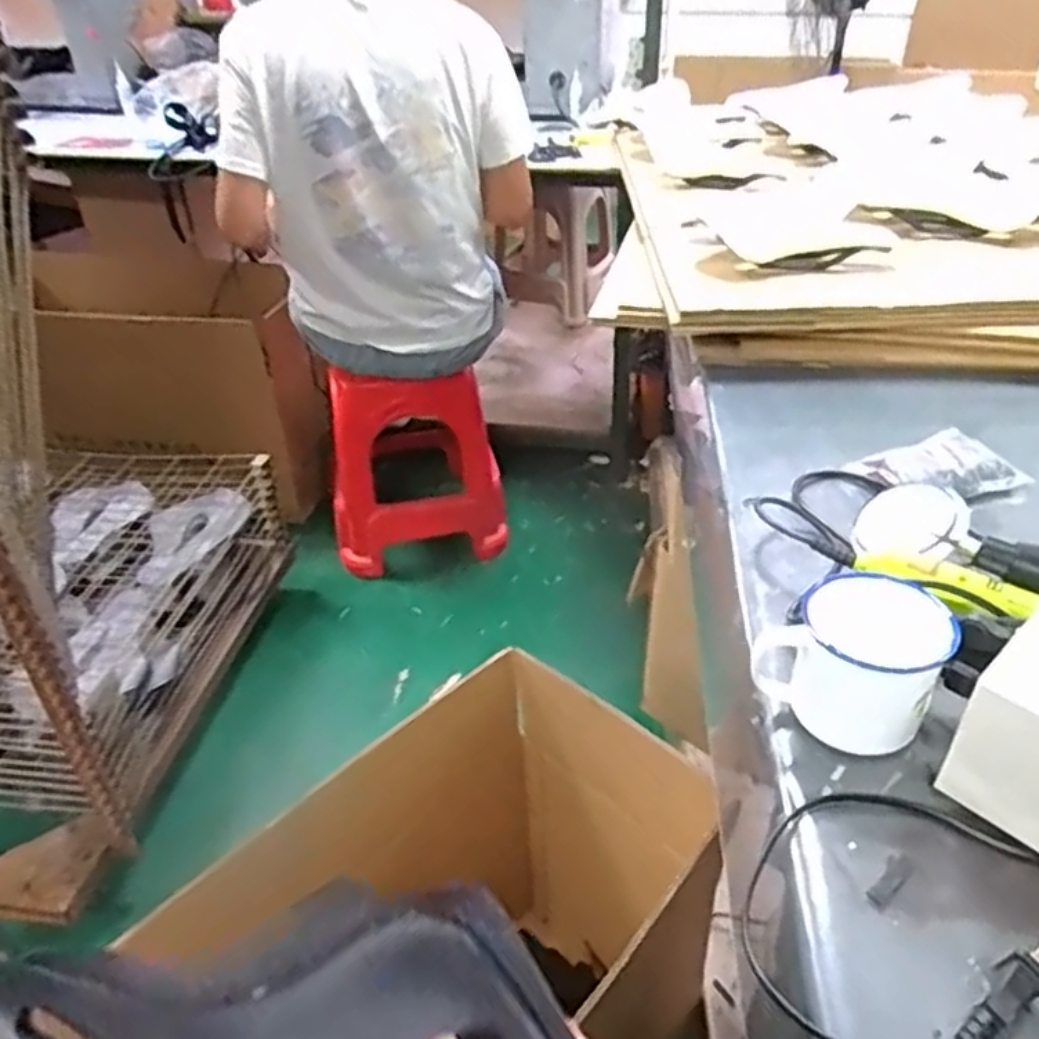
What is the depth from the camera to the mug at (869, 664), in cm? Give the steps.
Edges: (756, 637), (924, 720)
Physical size parallel to the image plane ≈ 11.6 cm
Size in the image = √((924 − 756)² + (720 − 637)²) = 187 px
Focal length ≈ 840 px
Distance = focal length × physical size ÷ size in the image = 840 × 11.6 ÷ 187 = 52.1 cm
